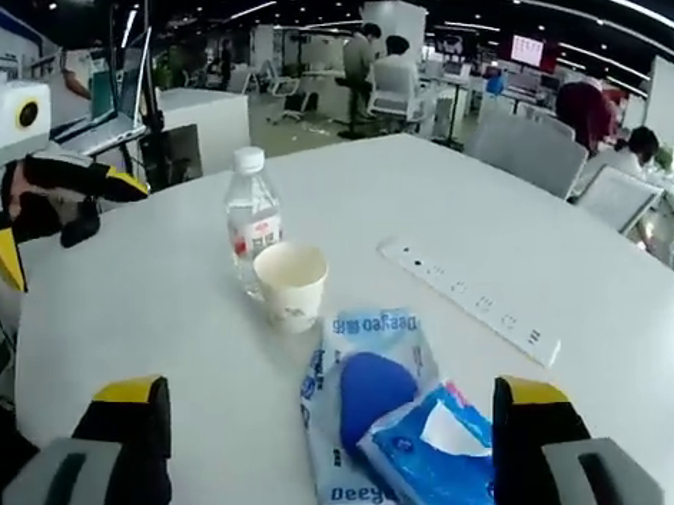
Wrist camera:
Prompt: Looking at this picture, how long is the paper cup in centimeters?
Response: 9.6 cm

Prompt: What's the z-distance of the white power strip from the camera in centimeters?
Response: 40.6 cm

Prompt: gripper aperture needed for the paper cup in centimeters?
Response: 6.4 cm

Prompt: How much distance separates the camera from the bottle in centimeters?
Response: 30.3 cm

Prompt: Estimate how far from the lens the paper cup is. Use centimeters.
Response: 29.6 cm

